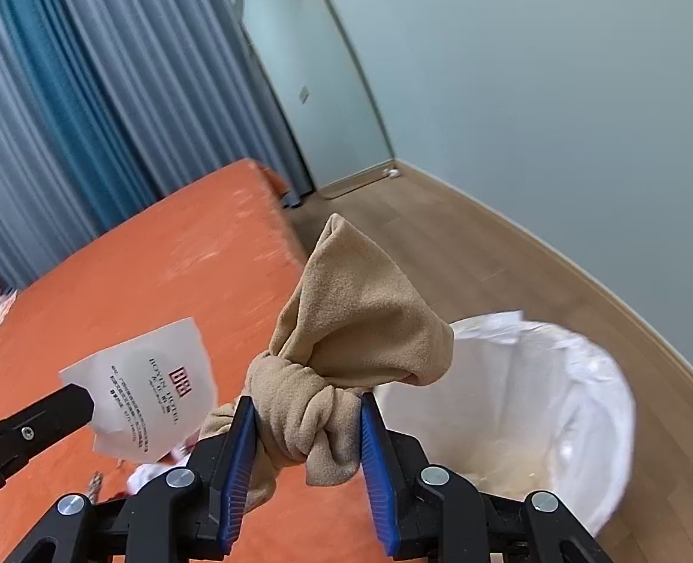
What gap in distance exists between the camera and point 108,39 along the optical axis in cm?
130.5

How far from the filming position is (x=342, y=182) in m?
2.125

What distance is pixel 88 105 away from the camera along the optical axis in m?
1.433

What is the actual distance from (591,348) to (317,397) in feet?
1.052

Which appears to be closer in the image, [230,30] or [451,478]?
[451,478]

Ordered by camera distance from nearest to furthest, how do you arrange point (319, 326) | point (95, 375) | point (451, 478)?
point (451, 478) < point (319, 326) < point (95, 375)

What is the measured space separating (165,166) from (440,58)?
57.79 inches

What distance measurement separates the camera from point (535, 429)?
39.6 cm

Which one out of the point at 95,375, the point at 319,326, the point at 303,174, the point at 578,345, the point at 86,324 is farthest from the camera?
the point at 303,174

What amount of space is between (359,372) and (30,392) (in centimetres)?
90.7

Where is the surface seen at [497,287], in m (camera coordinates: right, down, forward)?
(0.493, 0.013, 1.141)

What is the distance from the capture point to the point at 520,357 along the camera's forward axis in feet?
1.227

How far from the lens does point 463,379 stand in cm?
40.2

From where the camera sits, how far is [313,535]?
26.7 cm

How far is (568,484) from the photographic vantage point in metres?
0.307

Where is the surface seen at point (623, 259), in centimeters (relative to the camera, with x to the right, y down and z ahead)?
(74.2, -7.7, 79.0)

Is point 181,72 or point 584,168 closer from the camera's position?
point 584,168

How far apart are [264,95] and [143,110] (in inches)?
25.35

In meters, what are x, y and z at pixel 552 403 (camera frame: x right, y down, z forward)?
(0.236, 0.131, 0.357)

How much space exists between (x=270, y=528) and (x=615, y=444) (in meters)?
0.316

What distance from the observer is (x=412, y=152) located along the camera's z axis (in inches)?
72.57

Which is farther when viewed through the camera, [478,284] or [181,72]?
[181,72]

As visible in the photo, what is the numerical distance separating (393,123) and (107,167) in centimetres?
155.7
